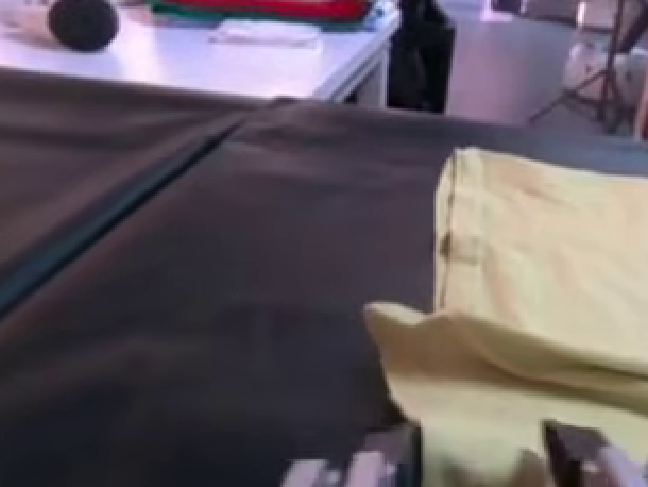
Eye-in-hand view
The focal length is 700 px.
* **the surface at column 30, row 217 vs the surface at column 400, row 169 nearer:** the surface at column 30, row 217
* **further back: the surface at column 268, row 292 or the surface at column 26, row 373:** the surface at column 268, row 292
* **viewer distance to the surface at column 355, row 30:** 954 mm
